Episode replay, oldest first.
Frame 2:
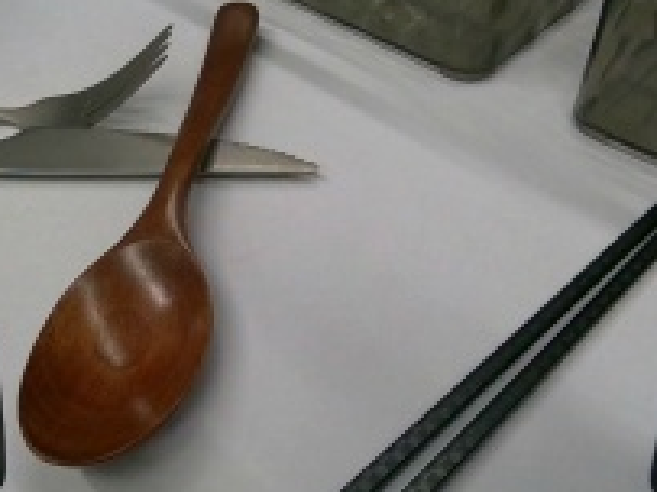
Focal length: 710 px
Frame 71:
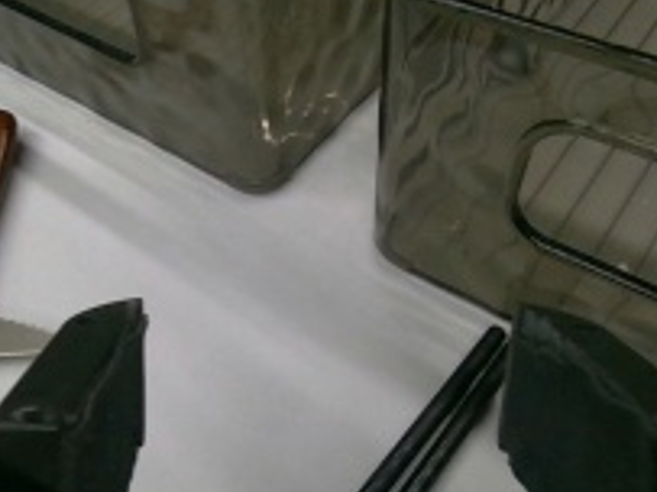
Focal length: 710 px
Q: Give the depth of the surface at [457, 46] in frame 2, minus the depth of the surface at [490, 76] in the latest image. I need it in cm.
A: 10.5 centimeters
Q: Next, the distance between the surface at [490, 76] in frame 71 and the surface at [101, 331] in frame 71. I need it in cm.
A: Roughly 8.1 centimeters
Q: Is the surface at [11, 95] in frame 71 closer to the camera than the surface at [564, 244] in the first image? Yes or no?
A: No
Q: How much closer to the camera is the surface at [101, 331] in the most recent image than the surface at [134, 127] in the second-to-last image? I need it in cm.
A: 14.6 centimeters
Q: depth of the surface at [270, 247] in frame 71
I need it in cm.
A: Roughly 18.5 centimeters
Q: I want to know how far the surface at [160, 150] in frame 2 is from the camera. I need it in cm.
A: Roughly 21.4 centimeters
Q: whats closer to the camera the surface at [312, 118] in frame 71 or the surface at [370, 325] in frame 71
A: The surface at [370, 325] in frame 71
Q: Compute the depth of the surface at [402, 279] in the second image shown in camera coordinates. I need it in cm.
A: Roughly 17.8 centimeters
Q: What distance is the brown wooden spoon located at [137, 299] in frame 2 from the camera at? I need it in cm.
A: Roughly 16.3 centimeters
